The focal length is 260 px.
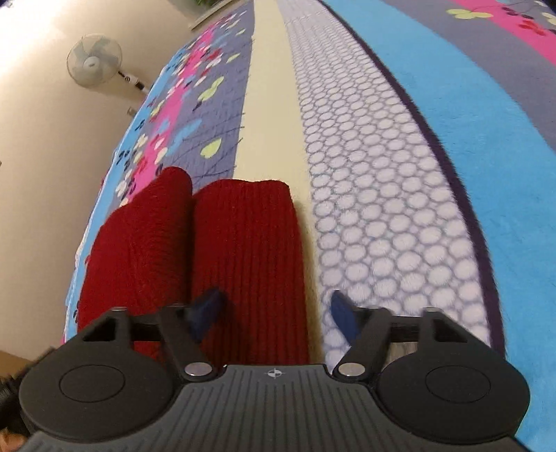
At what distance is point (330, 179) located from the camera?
22.2cm

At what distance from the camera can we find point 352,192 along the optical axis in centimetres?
20.4

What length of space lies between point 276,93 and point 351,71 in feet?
0.382

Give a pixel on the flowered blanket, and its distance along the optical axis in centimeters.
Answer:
(195,104), 51.9 centimeters

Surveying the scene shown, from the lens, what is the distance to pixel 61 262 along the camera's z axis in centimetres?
112.9

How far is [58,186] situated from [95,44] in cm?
105.5

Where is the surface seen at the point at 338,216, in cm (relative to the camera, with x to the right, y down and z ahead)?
(4.9, -1.3, 20.2)

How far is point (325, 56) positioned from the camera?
0.324m

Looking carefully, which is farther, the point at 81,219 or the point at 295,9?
the point at 81,219

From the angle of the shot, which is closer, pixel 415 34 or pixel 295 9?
pixel 415 34

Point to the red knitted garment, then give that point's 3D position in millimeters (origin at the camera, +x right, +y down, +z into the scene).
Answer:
[243,257], at (-22, 16, 170)

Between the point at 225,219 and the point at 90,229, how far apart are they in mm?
623

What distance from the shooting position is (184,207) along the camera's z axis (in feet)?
0.725

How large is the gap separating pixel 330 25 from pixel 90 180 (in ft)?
5.573

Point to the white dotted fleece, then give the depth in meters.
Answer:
(382,194), 0.188 meters

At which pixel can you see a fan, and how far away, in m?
(93, 62), 1.221 m

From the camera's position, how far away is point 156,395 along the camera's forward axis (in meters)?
0.045

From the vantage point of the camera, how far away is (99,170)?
4.825 ft

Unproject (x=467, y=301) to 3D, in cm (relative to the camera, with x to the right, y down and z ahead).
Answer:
(11.8, 4.3, 12.5)

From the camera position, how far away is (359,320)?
92 mm

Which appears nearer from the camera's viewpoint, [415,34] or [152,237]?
[152,237]
